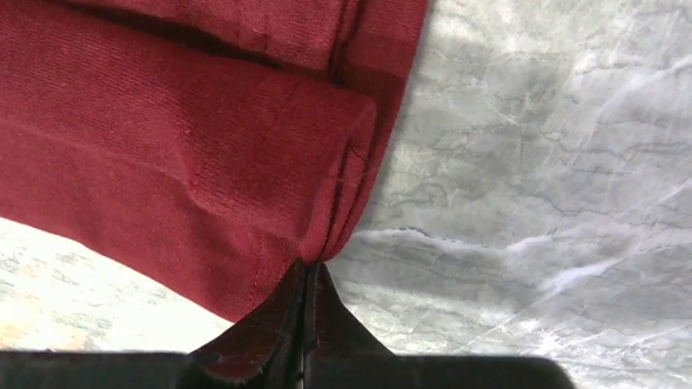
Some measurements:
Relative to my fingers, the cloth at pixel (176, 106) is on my left.
